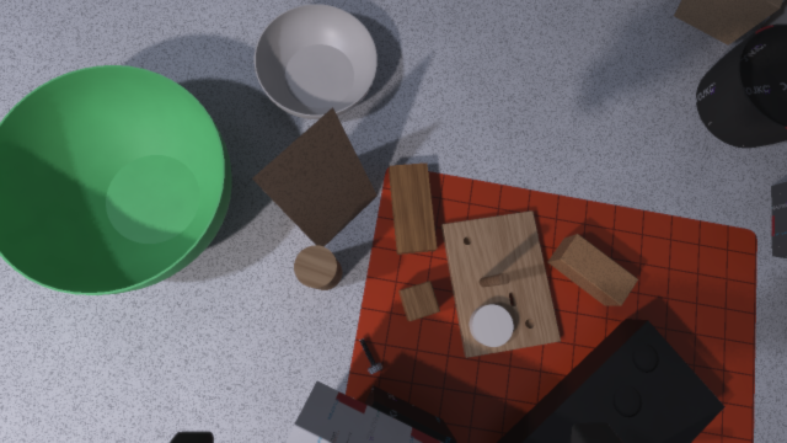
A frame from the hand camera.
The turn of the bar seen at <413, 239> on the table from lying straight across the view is 84°.
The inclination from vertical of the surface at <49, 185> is 36°.
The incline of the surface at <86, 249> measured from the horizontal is 44°.
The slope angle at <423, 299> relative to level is 0°.
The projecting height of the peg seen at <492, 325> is 0.5 inches.
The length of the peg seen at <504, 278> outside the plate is 2.4 inches.
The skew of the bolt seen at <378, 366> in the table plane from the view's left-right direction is 63°.
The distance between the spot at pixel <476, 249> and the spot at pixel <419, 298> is 2.8 inches.
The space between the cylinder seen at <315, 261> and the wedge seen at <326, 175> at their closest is 0.2 inches.
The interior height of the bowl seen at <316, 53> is 1.2 inches.
